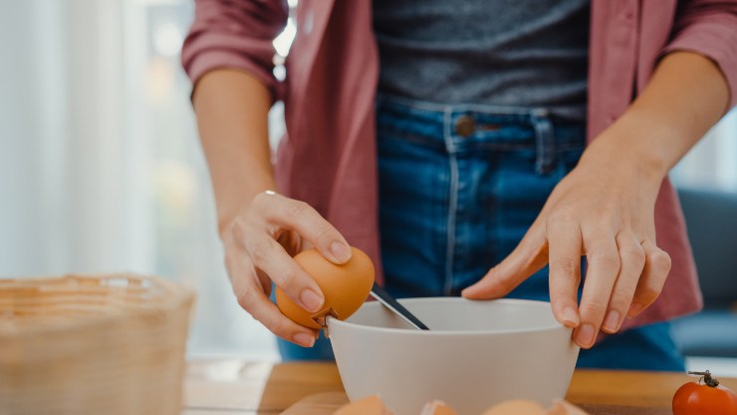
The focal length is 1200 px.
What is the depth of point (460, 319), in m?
0.73
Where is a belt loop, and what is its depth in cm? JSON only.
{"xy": [544, 142], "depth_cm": 87.0}
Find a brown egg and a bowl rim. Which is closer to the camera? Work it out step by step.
Brown egg: pixel (332, 285), depth ≈ 68.3 cm
Bowl rim: pixel (451, 333), depth ≈ 61.0 cm
Depths: 61.0 < 68.3
Answer: bowl rim
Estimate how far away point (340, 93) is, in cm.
90.1
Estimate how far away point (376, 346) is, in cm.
62.9
